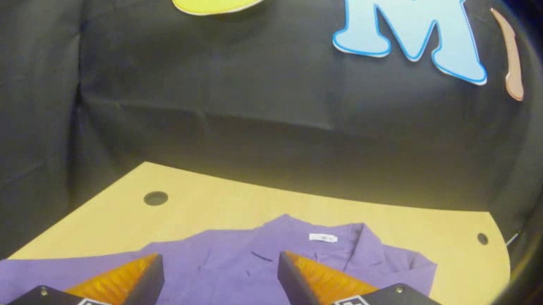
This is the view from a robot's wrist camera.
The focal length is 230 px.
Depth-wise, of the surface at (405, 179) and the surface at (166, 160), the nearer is the surface at (405, 179).
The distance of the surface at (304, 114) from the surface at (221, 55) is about 238 mm.
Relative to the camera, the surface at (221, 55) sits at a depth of 461 mm.
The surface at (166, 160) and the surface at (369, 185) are 559 mm apart.
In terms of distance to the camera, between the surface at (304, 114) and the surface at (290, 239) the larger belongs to the surface at (304, 114).
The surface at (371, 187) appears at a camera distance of 501 mm.
